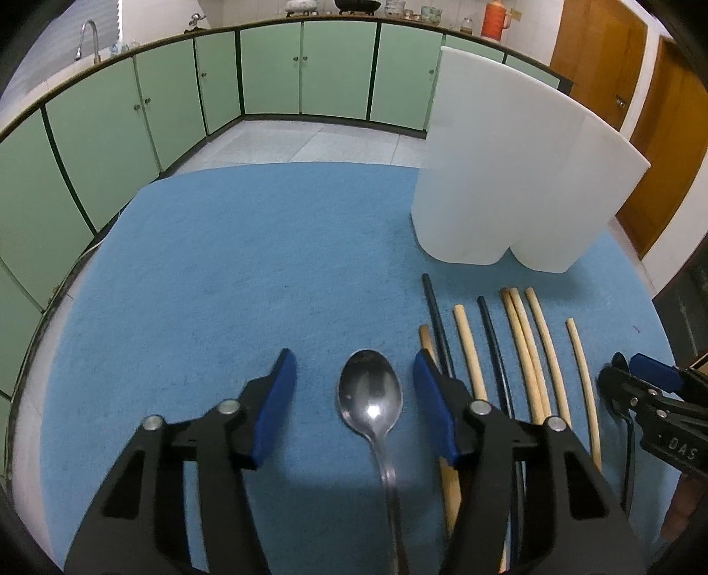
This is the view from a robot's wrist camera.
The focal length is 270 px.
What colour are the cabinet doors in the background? The cabinet doors are light green.
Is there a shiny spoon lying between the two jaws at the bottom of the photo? Yes, a shiny spoon lies between the two jaws.
Give me the depth of point (332, 405). I need it in millimeters. Tell me briefly. The camera sees point (332, 405) at a depth of 113 mm.
For the log: distance between the metal spoon near (371, 394) and point (237, 231)? I need it in millimeters. Answer in a sentence. The real-world distance between the metal spoon near (371, 394) and point (237, 231) is approximately 137 mm.
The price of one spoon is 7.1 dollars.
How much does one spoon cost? 7.1 dollars
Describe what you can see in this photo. A gripper with blue pads reaches over a blue surface in what looks like a kitchen. A shiny spoon lies between its jaws, with a row of pale and dark sticks and a darker spoon to the right. A large white object stands behind the sticks, and a row of cupboards runs along the back.
Tell me the distance from the viewpoint to the metal spoon near (371, 394). I need it in millimeters. Answer in a sentence. Looking through the camera, the metal spoon near (371, 394) is about 108 mm away.
Along the viewing direction, how far away is point (496, 489)? I need it in millimeters. Tell me briefly. The distance from the camera to point (496, 489) is 43 mm.
